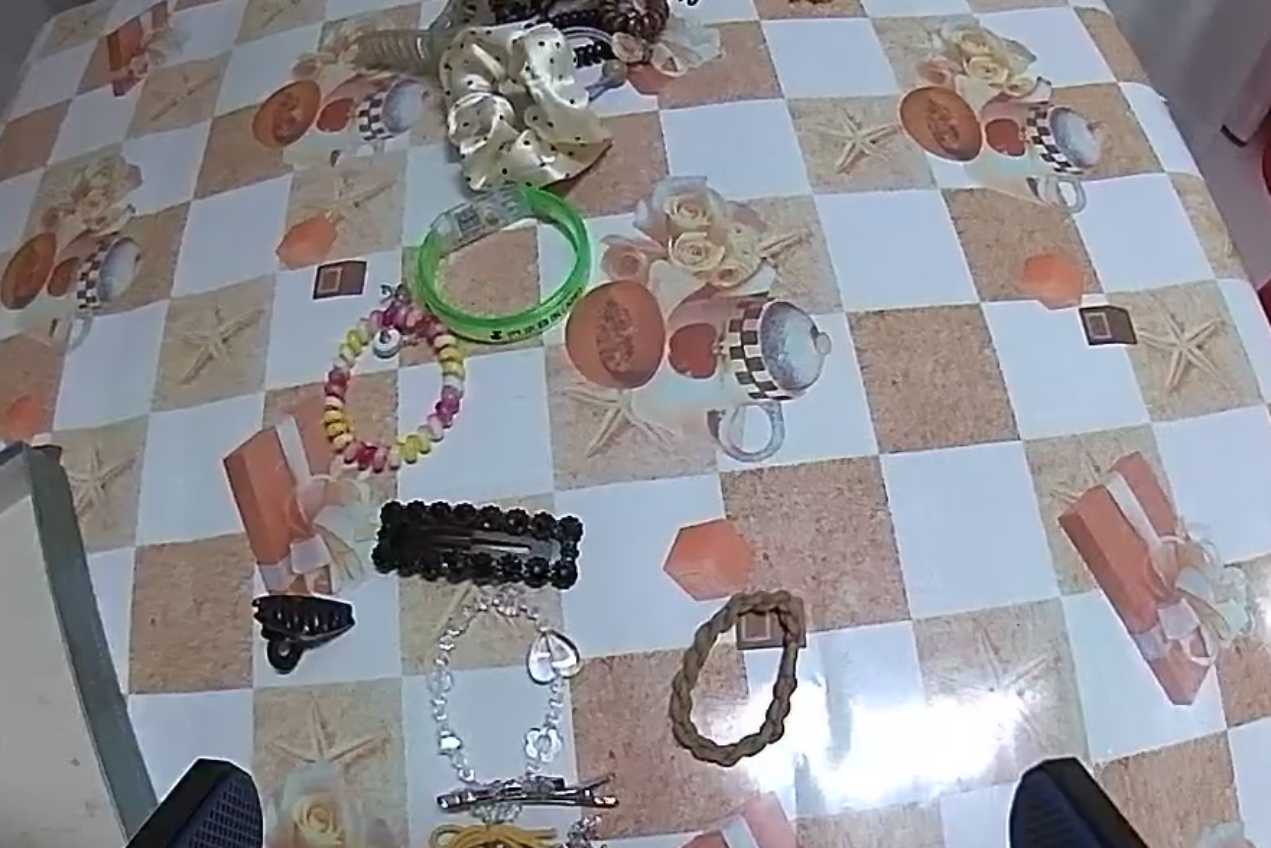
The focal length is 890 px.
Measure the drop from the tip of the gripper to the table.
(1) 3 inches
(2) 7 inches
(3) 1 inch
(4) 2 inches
2
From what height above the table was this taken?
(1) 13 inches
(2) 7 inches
1
